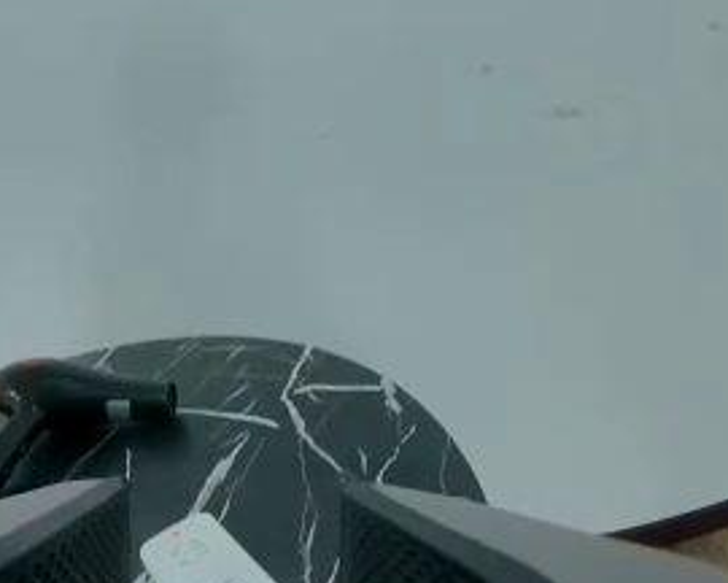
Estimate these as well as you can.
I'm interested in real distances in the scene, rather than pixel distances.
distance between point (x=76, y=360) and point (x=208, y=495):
493 millimetres
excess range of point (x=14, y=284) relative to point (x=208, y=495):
336 millimetres
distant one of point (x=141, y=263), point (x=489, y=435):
Point (x=489, y=435)
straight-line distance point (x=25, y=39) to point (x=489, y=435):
1167 millimetres
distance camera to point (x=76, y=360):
598 millimetres
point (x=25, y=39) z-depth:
514 millimetres
